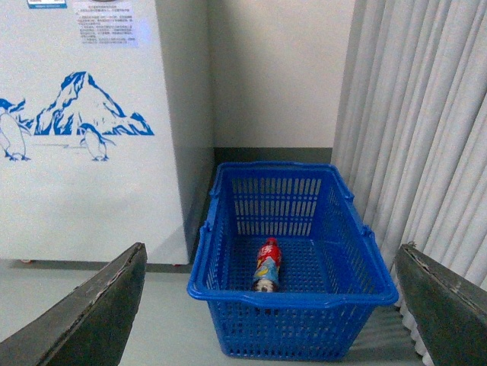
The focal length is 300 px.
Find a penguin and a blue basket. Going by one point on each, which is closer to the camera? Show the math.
Penguin: pixel (12, 142), depth ≈ 57.3 cm
Blue basket: pixel (333, 276), depth ≈ 74.5 cm
Comparison: 57.3 < 74.5
Closer to the camera: penguin
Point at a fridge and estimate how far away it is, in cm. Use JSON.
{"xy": [107, 127], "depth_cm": 55.8}
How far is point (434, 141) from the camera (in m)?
0.52
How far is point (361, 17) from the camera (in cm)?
79.2
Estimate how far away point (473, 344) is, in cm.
7.1
